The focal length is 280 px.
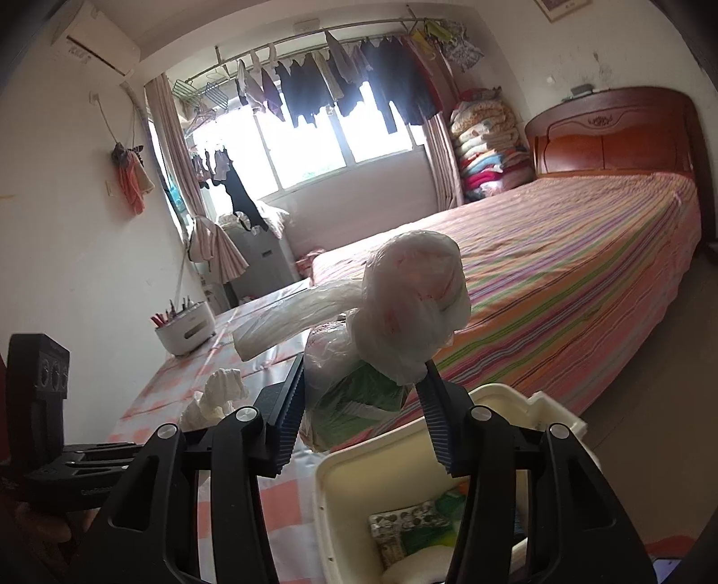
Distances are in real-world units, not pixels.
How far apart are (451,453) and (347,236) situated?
2841 millimetres

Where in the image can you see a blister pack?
[408,521]

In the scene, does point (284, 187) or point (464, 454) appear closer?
point (464, 454)

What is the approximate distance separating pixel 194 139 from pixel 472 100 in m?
2.660

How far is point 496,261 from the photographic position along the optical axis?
577mm

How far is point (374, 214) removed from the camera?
282.4 centimetres

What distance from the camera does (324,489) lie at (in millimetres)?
222

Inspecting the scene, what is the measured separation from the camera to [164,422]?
406mm

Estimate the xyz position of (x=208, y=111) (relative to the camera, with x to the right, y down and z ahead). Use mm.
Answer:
(-1194, -1427, 1570)

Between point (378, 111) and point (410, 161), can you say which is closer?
point (378, 111)

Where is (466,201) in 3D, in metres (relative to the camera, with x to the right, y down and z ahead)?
(1.091, -0.965, 2.624)

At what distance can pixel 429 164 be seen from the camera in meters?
2.763

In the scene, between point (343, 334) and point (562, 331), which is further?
point (562, 331)

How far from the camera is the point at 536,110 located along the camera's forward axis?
1640mm

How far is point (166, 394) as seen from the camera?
0.521 meters

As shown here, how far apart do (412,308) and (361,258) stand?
1.040m

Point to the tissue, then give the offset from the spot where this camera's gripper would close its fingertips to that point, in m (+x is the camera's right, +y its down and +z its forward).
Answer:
(220, 395), offset (-0.109, 0.041, 0.053)

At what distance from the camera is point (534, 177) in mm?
2039

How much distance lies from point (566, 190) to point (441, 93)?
2.152 m
